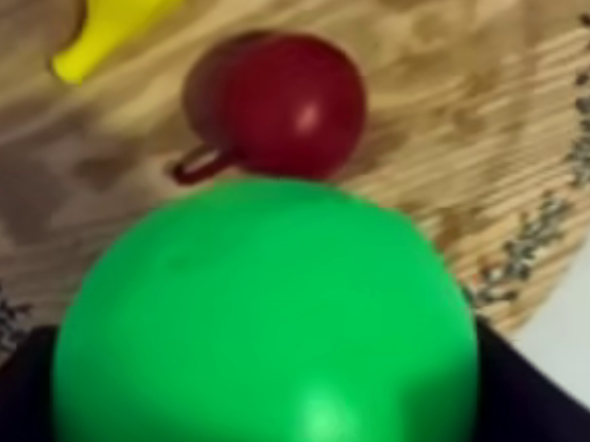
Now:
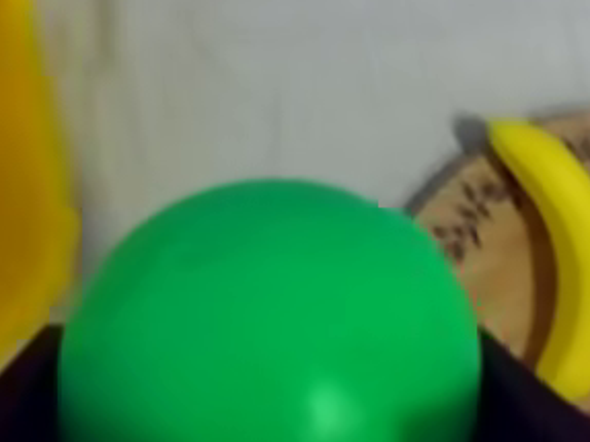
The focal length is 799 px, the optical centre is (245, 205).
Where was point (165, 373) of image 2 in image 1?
moved
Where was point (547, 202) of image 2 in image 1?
out of view
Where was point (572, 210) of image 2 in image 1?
out of view
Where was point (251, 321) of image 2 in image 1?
moved
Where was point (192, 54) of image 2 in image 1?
out of view
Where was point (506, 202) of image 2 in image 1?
out of view
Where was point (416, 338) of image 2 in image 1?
moved
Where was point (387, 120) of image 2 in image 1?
out of view
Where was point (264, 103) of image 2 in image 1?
out of view
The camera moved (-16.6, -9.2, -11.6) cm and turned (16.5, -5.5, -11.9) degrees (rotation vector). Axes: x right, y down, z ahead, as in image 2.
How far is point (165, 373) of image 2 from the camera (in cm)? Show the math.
Same point in image 1: it moved, so can't triangulate
Depth: about 10.8 cm
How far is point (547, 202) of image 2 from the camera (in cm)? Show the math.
Same point in image 1: out of view, so can't triangulate
Depth: about 36.1 cm
